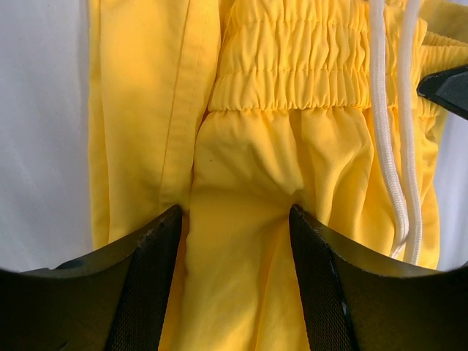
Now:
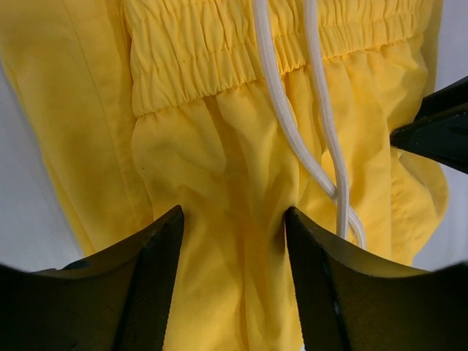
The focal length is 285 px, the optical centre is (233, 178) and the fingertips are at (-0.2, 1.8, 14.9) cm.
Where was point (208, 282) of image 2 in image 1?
[233, 294]
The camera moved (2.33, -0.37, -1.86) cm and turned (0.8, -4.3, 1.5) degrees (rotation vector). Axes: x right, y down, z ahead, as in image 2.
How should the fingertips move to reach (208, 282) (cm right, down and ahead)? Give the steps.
In image 1: (233, 294)
Lens distortion: small
Corrected for the turn = (233, 294) rotated by (-0.8, 4.3, -1.5) degrees = (258, 299)
Disparity in x = 258 - 208 = 50 px
Pixels from centre = 258 - 233 = 25 px
Depth = (focal length × move right - pixels from centre × move ahead) / disparity = (285 × 2.33 - 25 × (-1.86)) / 50 = (664.05 - (-46.5)) / 50 = 710.55 / 50 = 14.2 cm
Right of the camera = (x - centre x) × depth / focal length = (208 - 233) × 14.2 / 285 = -1.2 cm
Down from the camera = (y - centre y) × depth / focal length = (282 - 178) × 14.2 / 285 = 5.2 cm
From the fingertips = (right, down, depth) - fingertips = (-1.2, 5.2, 14.2) - (-0.2, 1.8, 14.9) = (-1.0, 3.4, -0.7) cm
Between the fingers? maybe
